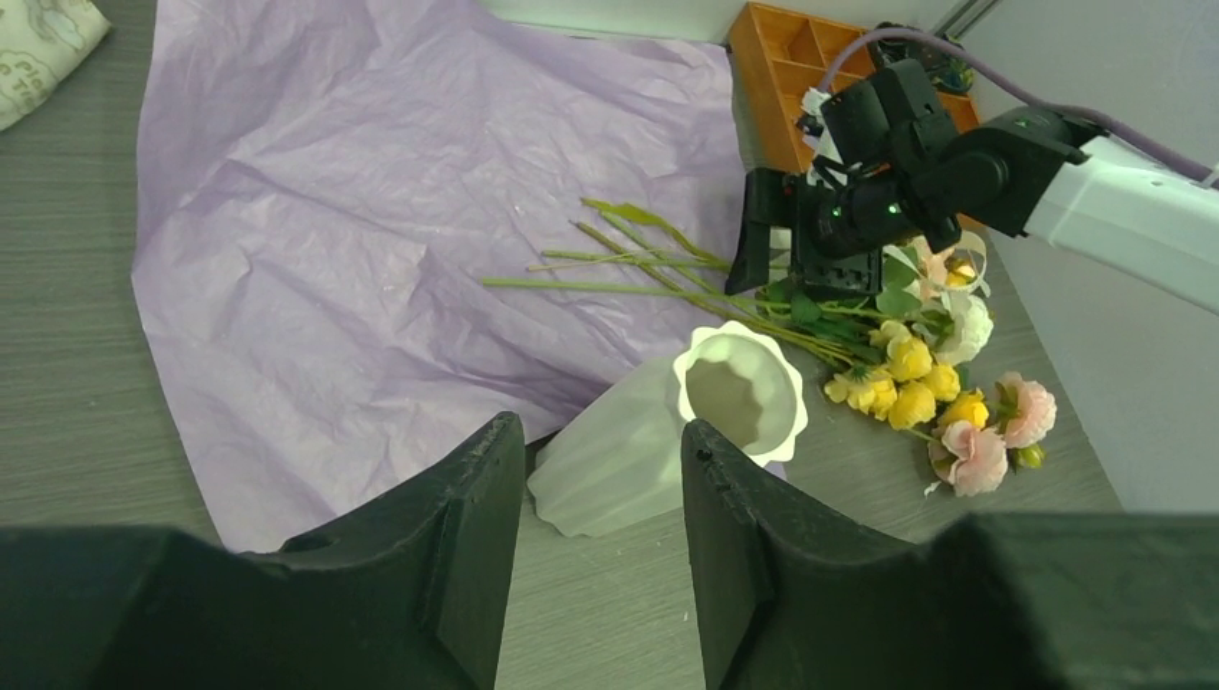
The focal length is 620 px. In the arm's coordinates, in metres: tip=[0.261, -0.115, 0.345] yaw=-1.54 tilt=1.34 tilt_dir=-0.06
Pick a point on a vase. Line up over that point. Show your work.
Vase: at (607, 477)
Where the gripper would land: (430, 570)
Gap right in the image ≈ 0.075 m
Gap up in the image ≈ 0.038 m
Image right, in the arm's axes = (cos(yaw), sin(yaw)) = (cos(-1.54), sin(-1.54)) = (0.031, -1.000)
Image up, in the arm's axes = (-sin(yaw), cos(yaw)) = (1.000, 0.031)
Move = gap right * image right + gap up * image up = 0.075 * (0.031, -1.000) + 0.038 * (1.000, 0.031) = (0.040, -0.074) m
New position = tip + move = (0.261, -0.115) + (0.040, -0.074) = (0.301, -0.189) m
Distance to move = sqrt(0.040^2 + (-0.074)^2) = 0.084 m
Already lined up (within 0.02 m)? 0.084 >= 0.02, so no
